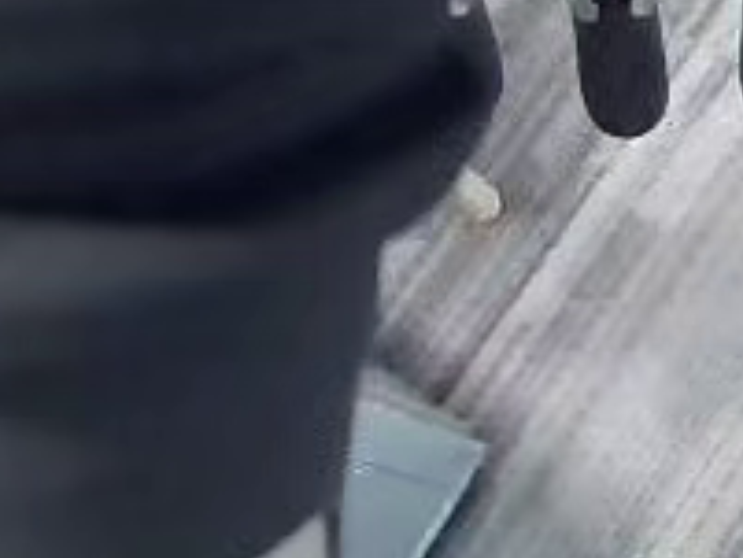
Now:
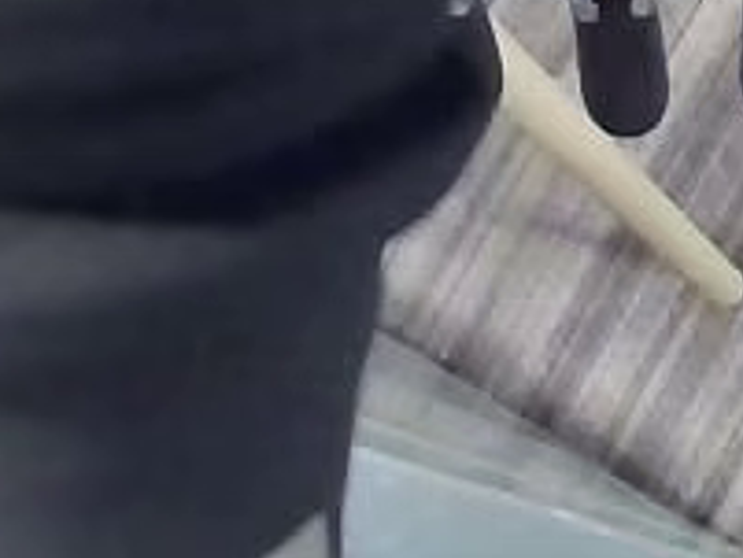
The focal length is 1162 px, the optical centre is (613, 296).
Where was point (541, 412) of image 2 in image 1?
hidden
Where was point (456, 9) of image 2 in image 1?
on the gripper
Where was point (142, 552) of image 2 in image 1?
on the gripper
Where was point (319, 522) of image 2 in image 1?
on the gripper
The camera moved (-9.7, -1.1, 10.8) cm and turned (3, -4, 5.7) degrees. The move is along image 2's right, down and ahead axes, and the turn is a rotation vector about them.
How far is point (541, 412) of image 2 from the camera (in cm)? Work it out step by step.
Same point in image 1: hidden, so can't triangulate
Depth by eye ≈ 68.4 cm
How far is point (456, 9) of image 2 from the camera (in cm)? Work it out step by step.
Same point in image 1: it moves with the camera, so can't triangulate
Depth by eye ≈ 6.3 cm
